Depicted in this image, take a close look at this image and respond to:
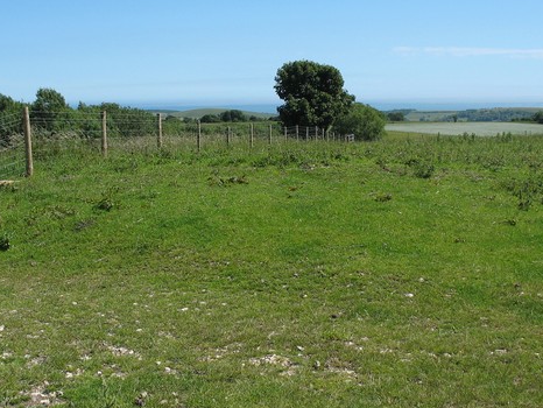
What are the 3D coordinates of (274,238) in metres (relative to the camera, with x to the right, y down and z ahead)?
(0.06, 0.73, 12.67)

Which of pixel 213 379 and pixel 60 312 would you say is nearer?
pixel 213 379

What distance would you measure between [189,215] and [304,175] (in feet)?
19.3

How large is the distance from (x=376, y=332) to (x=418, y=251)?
4049 millimetres

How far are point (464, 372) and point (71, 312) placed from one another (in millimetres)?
5710

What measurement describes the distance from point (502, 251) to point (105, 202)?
9.43 metres

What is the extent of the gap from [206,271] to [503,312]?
5.23 m

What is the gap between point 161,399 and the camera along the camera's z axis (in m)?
6.23

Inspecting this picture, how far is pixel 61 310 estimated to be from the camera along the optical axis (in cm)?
917

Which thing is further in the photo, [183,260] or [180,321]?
[183,260]

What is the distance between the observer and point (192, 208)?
1459 centimetres

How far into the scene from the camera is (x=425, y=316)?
349 inches

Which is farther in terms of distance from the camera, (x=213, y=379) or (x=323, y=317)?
(x=323, y=317)

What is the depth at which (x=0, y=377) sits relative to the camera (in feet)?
22.0

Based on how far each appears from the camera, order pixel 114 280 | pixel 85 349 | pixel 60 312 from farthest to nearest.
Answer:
pixel 114 280
pixel 60 312
pixel 85 349

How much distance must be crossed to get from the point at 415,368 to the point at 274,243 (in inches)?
227

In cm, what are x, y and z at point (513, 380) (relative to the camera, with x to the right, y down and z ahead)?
(273, 199, 668)

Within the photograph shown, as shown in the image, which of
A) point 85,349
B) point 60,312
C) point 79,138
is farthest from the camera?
point 79,138

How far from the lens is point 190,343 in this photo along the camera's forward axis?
787 centimetres

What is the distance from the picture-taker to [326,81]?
71.2 m

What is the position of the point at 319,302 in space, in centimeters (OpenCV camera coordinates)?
(78, 158, 951)

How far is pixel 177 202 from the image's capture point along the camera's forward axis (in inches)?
600

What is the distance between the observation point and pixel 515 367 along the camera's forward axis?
7.02 m
